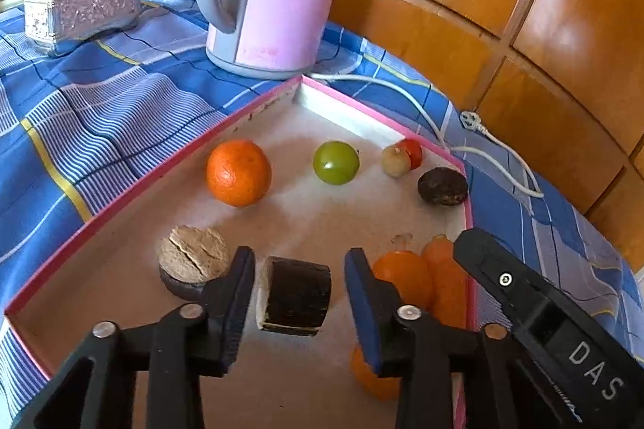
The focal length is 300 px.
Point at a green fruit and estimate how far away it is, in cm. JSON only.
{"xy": [337, 161], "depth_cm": 20.0}
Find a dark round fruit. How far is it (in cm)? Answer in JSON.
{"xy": [441, 185], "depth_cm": 21.8}
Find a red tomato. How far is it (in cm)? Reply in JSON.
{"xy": [409, 146], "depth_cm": 25.4}
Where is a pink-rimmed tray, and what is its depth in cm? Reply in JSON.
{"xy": [289, 403], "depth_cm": 10.2}
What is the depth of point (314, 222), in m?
0.19
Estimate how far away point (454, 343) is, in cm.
6.3
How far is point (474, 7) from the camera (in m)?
0.35
